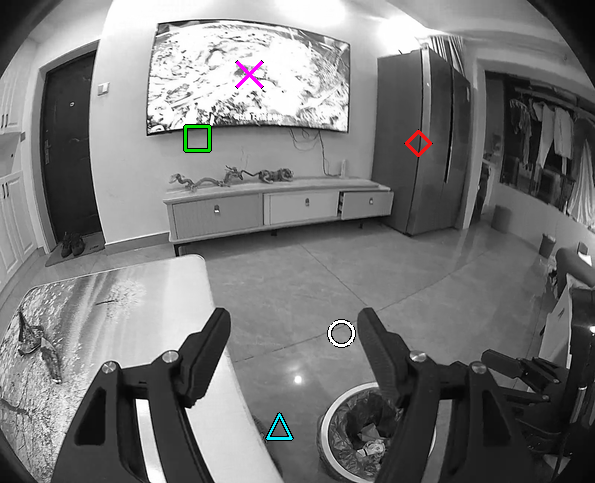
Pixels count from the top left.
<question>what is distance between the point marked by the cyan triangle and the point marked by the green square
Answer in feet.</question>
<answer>5.4</answer>
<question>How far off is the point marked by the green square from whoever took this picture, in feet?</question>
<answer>4.3</answer>
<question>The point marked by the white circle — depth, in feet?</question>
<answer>3.0</answer>
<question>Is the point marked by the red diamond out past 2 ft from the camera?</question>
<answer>Yes.</answer>
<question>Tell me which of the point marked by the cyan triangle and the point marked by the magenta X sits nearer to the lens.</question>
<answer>point marked by the cyan triangle</answer>
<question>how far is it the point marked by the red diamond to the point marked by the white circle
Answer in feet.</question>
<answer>5.2</answer>
